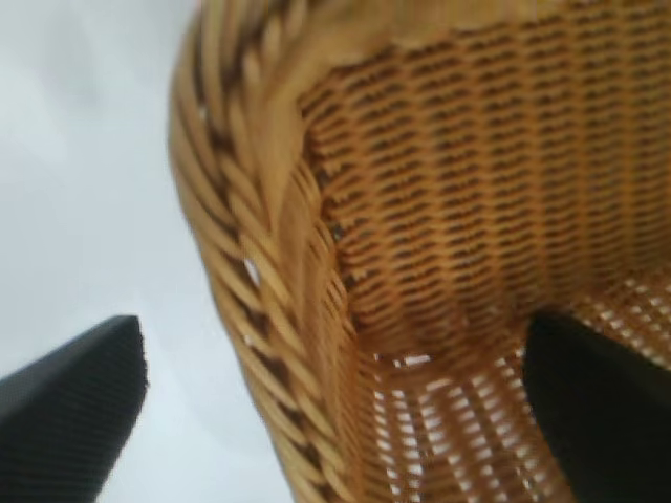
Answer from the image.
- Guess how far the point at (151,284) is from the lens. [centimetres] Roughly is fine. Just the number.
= 19
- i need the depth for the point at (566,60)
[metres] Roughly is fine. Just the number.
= 0.19
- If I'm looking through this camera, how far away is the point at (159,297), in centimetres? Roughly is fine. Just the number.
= 20
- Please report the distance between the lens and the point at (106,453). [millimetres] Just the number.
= 106
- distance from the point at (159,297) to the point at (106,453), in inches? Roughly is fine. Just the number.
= 4
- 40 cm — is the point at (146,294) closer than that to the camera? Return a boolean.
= true
